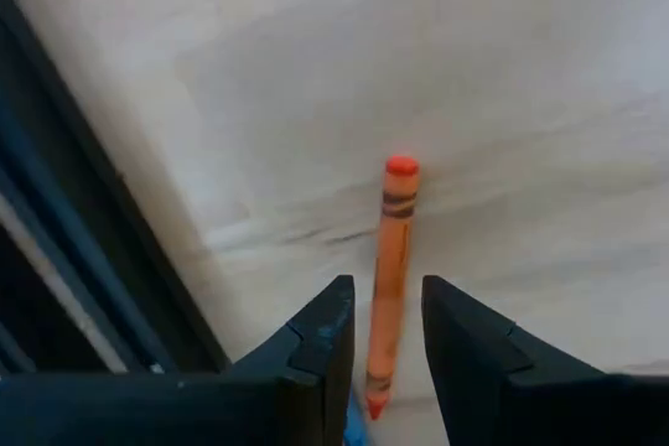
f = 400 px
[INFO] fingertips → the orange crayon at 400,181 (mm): 31
